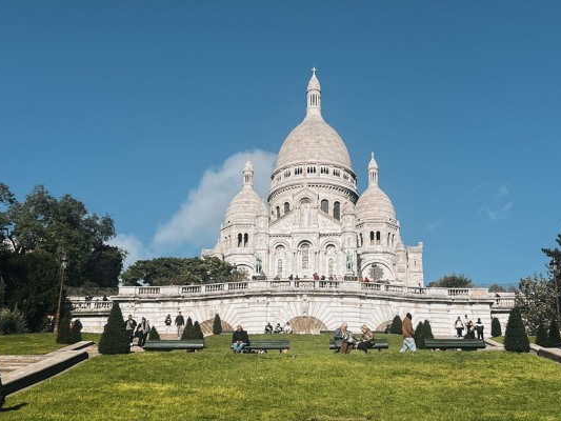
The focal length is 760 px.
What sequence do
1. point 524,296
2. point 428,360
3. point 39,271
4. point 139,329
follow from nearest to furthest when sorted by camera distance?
point 428,360, point 139,329, point 39,271, point 524,296

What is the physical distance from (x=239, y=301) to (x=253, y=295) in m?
1.08

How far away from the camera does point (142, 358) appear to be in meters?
25.7

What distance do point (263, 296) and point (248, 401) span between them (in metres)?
28.0

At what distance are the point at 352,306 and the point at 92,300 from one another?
17120mm

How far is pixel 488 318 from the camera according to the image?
50.1 m

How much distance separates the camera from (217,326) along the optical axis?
133 ft

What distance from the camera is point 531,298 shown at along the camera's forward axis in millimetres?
58070

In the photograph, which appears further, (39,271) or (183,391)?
(39,271)

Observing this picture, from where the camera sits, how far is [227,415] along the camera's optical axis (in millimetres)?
17442

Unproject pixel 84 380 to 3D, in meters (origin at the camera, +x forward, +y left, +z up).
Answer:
(21.94, 5.59, -4.86)

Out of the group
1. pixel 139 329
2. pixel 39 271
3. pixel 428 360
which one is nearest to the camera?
pixel 428 360

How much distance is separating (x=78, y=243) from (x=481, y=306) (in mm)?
32974

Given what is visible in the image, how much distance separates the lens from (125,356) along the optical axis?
2639 cm

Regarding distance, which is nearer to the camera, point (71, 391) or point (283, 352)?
point (71, 391)

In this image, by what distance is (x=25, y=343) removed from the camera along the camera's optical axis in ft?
109

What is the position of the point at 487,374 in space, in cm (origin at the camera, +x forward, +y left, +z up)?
(2209, -611, -482)

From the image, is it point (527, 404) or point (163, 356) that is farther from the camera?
point (163, 356)

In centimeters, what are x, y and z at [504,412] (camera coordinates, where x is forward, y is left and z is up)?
(1757, -526, -473)

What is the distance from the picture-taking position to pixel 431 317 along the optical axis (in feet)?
163

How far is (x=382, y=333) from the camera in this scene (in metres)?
42.0

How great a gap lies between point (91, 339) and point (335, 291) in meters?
15.8

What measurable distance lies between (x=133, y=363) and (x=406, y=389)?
9260 millimetres
